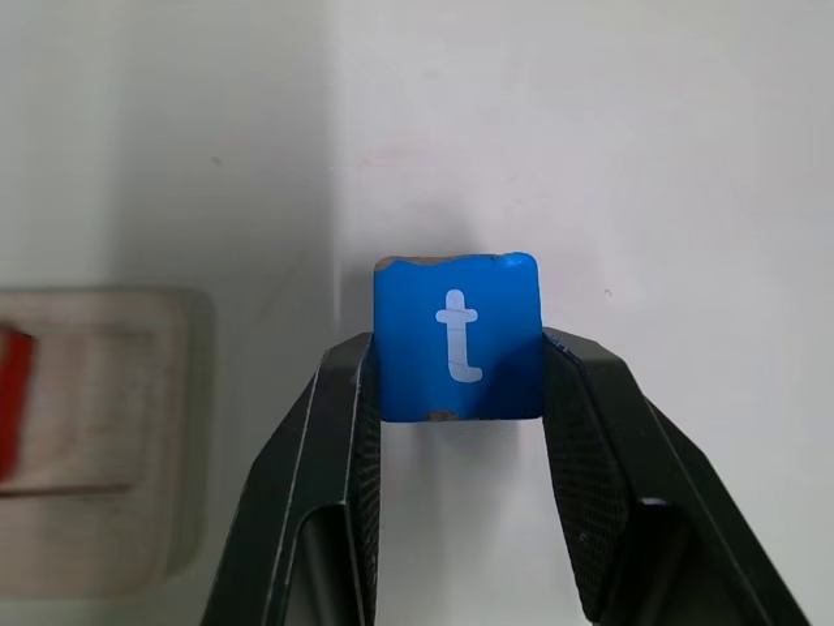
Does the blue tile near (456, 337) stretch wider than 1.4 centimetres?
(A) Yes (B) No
A
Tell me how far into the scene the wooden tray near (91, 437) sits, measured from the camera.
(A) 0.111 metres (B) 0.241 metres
A
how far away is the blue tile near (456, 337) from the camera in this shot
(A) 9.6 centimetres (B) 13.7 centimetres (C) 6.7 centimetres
A
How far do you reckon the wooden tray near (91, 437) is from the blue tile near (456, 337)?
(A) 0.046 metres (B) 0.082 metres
B
